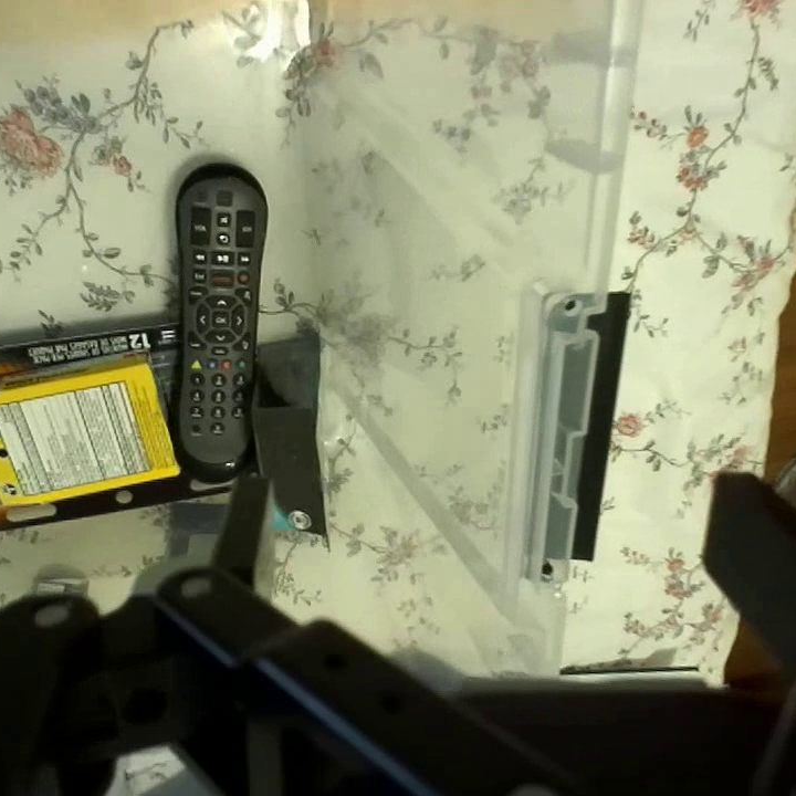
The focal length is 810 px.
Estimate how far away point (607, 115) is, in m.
0.229
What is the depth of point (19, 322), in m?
0.497
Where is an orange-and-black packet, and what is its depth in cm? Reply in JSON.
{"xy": [79, 506], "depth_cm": 54.3}
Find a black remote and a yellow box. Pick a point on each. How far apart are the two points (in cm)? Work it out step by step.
Black remote: at (221, 323), depth ≈ 48.3 cm
Yellow box: at (72, 431), depth ≈ 49.0 cm
Gap across the image ≈ 11.2 cm
Depth gap = 49.0 - 48.3 = 0.7 cm
Total distance = √(gap across the image² + depth gap²) = √(11.2² + 0.7²) = 11.2 cm
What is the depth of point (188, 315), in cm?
47.9
